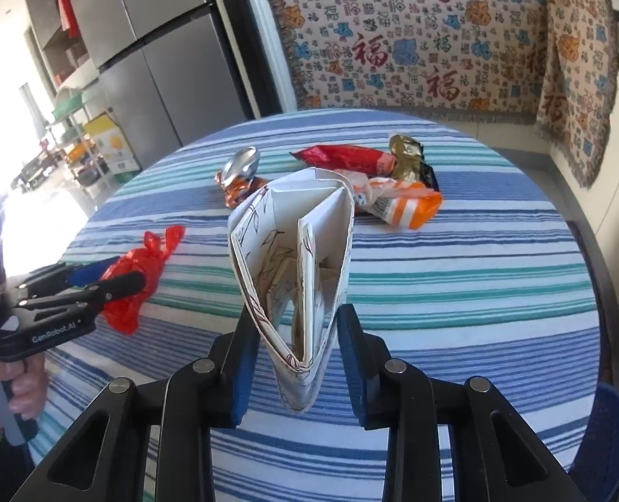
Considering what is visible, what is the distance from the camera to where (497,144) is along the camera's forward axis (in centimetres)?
86.9

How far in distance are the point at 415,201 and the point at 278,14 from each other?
0.939 m

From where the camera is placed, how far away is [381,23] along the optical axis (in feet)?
2.210

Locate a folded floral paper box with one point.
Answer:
(299,266)

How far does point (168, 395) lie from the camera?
63 millimetres

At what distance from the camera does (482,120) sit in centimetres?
82.0

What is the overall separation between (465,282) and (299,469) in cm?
17.3

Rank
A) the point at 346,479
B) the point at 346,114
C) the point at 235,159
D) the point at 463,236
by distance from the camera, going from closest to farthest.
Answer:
the point at 346,479, the point at 463,236, the point at 235,159, the point at 346,114

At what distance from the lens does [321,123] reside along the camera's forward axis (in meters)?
0.434

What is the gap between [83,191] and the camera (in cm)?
155.1

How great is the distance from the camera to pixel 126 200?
1.310ft

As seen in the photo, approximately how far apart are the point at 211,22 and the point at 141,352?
1082 mm

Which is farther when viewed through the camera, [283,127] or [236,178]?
[283,127]

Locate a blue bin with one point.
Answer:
(604, 431)

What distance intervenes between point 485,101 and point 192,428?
3.645 ft

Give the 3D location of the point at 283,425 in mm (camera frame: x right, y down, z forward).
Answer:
(-14, 103, 146)

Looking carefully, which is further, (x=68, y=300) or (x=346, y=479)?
(x=68, y=300)

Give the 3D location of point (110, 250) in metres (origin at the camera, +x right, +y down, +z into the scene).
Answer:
(-0.261, 0.002, 0.310)

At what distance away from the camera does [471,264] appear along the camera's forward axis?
0.205m
